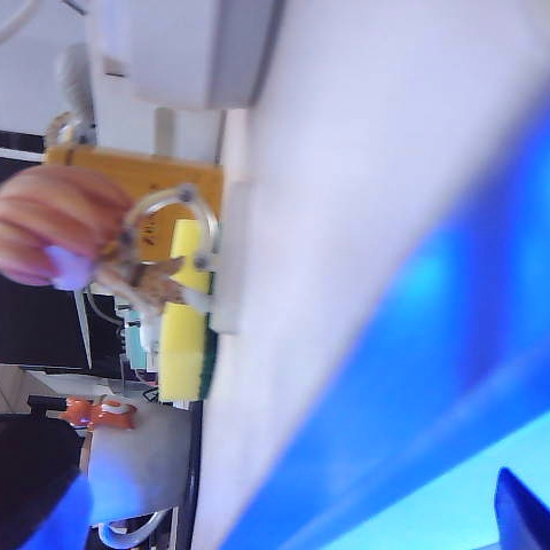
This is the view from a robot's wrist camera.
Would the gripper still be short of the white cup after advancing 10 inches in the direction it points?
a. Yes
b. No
b
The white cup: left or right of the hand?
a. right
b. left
b
